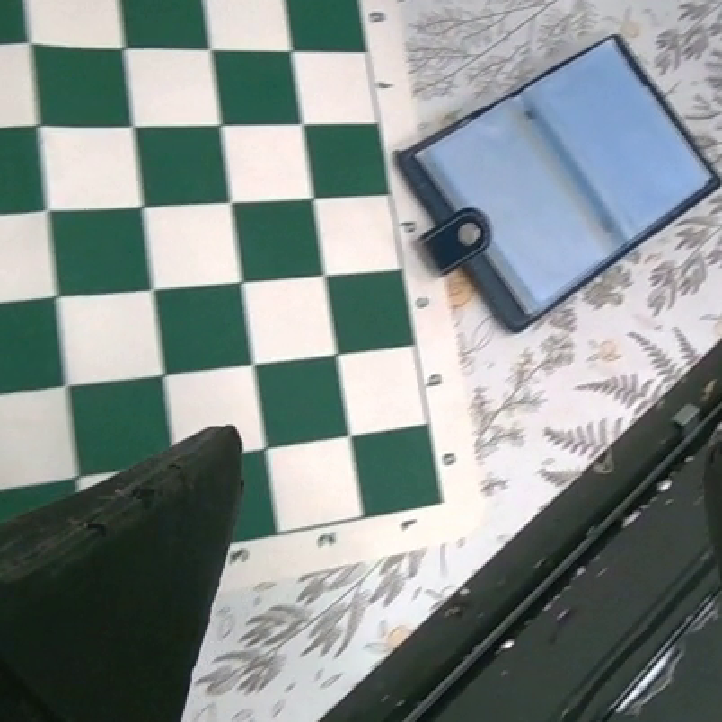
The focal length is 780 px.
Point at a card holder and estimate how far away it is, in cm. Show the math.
Position in the image: (566, 169)
Edges: (492, 103), (607, 266)
Size in the image = √((607 - 492)² + (266 - 103)²) = 199 px
Real size ≈ 10.1 cm
Distance = focal length · real size / size in the image = 780 · 10.1 / 199 = 39.6 cm
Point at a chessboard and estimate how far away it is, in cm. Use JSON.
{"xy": [69, 218], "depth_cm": 32.1}
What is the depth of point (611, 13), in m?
0.436
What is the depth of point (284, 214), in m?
0.352
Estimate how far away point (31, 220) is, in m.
0.316
